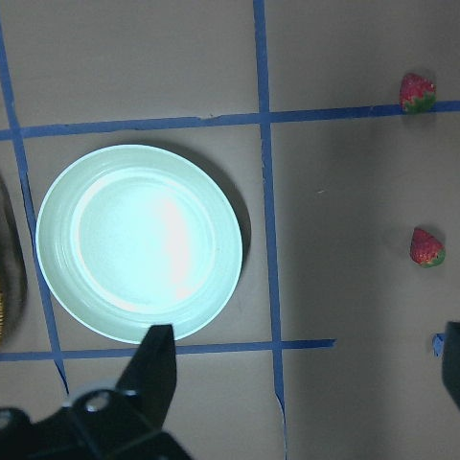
Is the mint-green plate at (x=139, y=246) leftward or rightward of the gripper?
left
How far forward must the end effector still travel before its fingertips come level with the mint-green plate at (x=139, y=246)? Report lengths in centimeters.
28.4 centimetres
